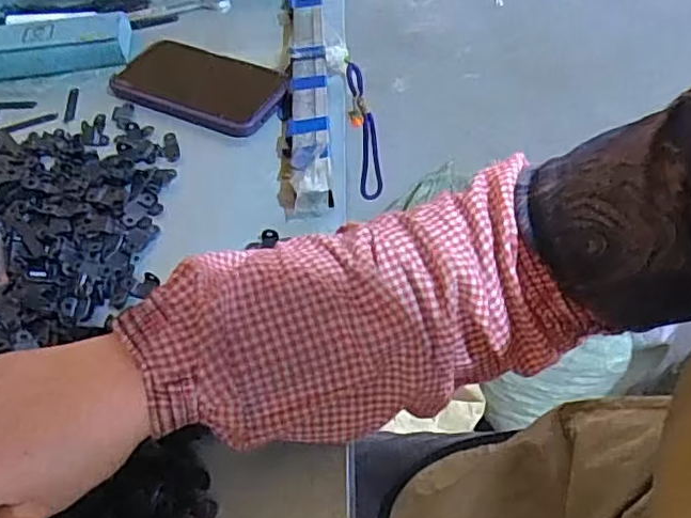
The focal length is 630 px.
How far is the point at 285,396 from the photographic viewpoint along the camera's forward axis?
0.324 m

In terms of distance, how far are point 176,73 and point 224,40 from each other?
0.276 ft

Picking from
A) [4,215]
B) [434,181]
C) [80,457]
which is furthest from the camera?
[434,181]

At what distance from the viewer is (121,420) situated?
29.9cm

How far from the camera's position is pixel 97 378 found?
301mm

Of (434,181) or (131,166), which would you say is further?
(434,181)

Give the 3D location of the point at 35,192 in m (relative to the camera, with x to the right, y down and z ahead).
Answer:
(-0.236, -0.051, 0.487)

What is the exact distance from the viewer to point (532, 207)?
32.7 centimetres

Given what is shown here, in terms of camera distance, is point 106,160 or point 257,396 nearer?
point 257,396

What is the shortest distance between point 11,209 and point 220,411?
0.917ft

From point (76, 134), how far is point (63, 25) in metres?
0.135

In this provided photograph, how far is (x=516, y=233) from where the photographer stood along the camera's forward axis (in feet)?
1.086

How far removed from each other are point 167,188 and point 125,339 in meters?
0.216

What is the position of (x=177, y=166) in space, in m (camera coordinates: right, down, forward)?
(-0.136, -0.076, 0.516)

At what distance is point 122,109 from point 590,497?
0.495 meters

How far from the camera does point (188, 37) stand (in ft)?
2.145

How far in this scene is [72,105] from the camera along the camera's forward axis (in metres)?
0.582

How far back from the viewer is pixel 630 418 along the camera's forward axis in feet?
1.570

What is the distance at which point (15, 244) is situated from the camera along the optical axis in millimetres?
462

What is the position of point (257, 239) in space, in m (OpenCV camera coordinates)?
(-0.063, -0.014, 0.458)

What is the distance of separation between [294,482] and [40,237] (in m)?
0.265

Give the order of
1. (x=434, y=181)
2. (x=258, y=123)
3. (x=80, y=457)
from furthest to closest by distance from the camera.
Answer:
(x=434, y=181) > (x=258, y=123) > (x=80, y=457)

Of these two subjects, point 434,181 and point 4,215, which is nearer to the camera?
point 4,215
